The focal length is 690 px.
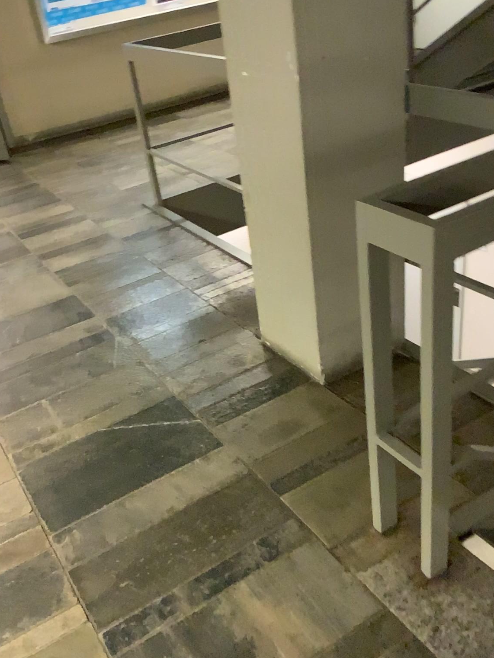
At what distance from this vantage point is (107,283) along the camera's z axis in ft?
10.6

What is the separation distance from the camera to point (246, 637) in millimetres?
1558

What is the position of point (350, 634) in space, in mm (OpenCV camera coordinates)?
(230, 679, 1535)

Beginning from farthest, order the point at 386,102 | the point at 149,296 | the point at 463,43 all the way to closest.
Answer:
the point at 463,43 → the point at 149,296 → the point at 386,102

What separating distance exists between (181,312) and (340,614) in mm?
1600

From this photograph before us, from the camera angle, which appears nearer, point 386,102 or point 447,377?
point 447,377

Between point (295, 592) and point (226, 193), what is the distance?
3059 mm

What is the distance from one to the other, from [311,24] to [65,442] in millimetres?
1467

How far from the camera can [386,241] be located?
1309 mm

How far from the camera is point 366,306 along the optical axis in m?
1.49

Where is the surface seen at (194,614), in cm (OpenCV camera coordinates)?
(-12, 68, 163)

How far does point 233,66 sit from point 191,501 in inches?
50.9

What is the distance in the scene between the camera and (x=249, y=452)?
2.09m

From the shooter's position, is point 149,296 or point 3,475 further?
point 149,296

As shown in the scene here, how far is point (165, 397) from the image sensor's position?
2.40 m

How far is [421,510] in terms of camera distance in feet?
5.07

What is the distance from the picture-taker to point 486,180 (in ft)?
4.77

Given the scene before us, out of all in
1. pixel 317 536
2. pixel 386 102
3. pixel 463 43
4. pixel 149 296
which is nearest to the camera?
pixel 317 536

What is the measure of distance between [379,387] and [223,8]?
3.95 ft

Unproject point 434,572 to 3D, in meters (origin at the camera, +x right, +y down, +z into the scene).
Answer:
(0.44, 0.57, 1.63)

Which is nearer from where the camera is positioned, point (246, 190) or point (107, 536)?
point (107, 536)

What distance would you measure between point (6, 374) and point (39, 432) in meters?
0.45

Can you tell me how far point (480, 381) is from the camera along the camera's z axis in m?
2.12
